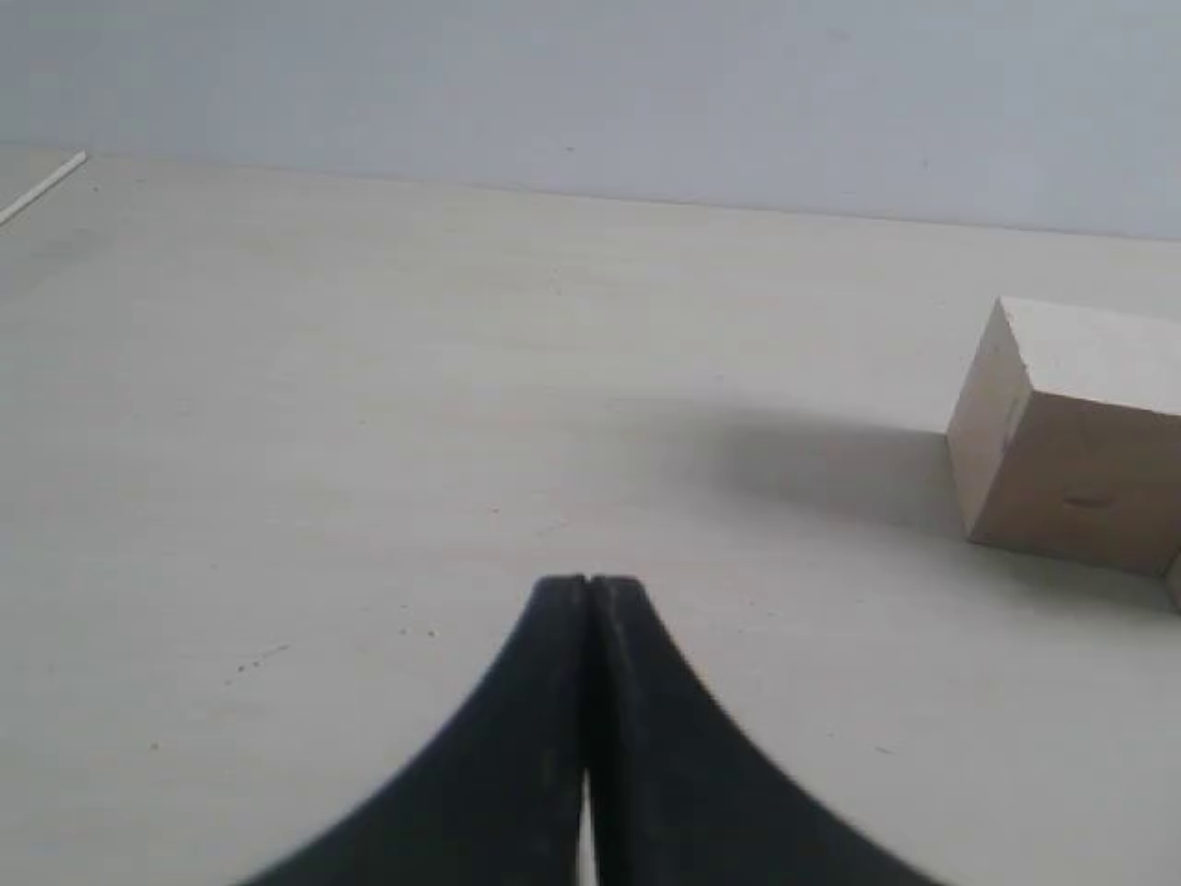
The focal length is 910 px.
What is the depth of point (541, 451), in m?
0.420
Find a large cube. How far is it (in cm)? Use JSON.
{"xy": [1078, 434], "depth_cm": 35.0}
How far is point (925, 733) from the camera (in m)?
0.312
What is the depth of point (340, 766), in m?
0.288
